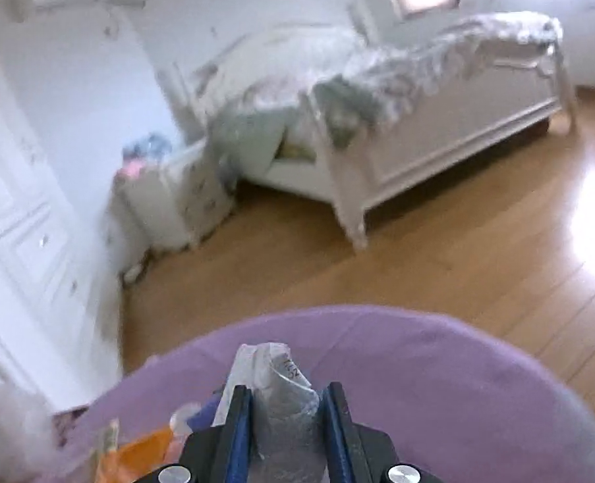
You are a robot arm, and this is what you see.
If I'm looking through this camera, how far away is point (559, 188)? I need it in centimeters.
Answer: Somewhere near 164.1 cm.
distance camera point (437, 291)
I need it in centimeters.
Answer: About 134.7 cm.
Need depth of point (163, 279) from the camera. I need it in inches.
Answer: Its depth is about 96.4 in.
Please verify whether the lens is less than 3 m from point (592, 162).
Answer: yes
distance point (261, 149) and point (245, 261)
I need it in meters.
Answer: I'd say 0.745 m.
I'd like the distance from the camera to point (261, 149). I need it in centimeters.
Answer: That's 248.3 cm.
